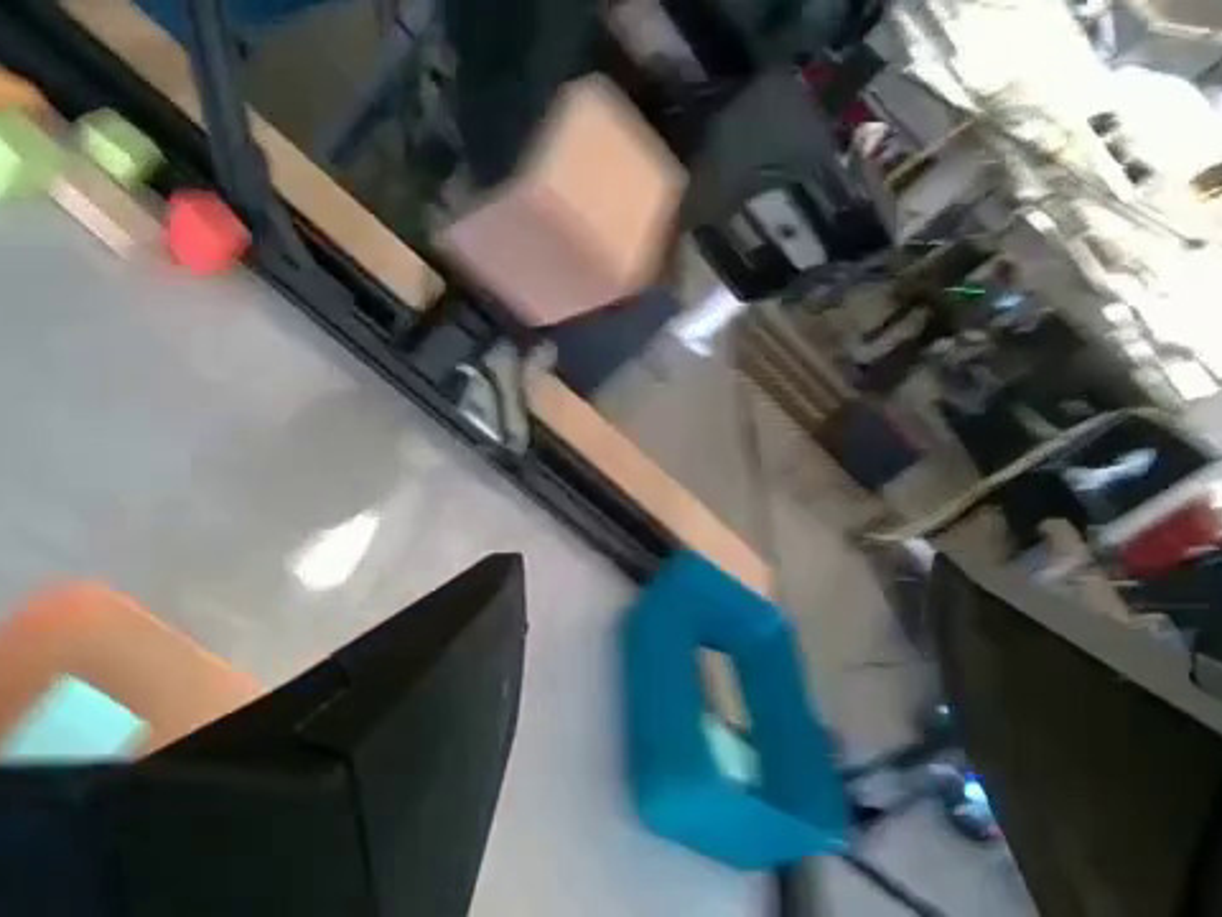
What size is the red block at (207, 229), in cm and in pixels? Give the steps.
Actual span ≈ 4.8 cm
Opposite edges: (207, 192), (207, 273)
Span in the image = 273 − 192 = 81 px
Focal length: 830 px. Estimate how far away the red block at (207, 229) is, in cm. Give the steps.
Distance from the camera = focal length × actual span ÷ span in the image = 830 × 4.8 ÷ 81 = 49.2 cm
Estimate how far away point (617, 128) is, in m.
0.174
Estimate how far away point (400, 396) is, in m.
0.568
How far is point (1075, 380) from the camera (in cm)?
356.2
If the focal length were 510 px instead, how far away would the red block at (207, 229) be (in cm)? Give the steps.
Distance from the camera = focal length × actual span ÷ span in the image = 510 × 4.8 ÷ 81 = 30.2 cm
